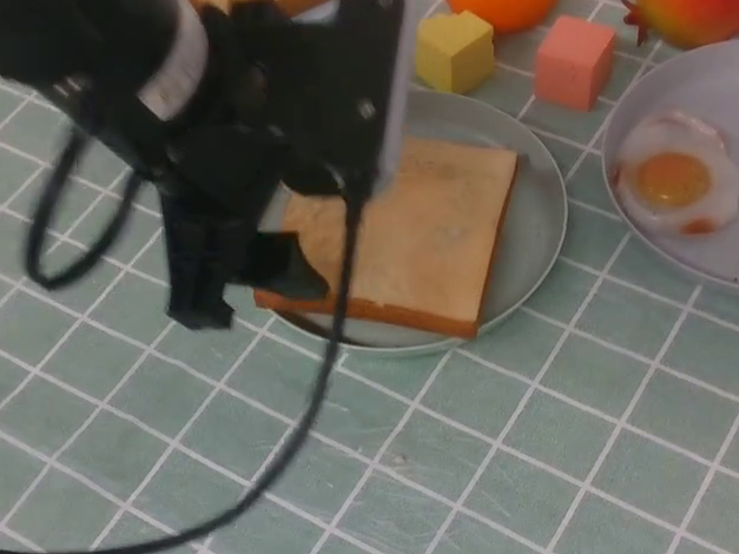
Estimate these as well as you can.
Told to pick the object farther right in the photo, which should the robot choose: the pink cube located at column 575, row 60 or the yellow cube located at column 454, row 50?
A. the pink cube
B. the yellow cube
A
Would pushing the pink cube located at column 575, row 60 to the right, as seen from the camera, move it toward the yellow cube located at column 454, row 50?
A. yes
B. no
B
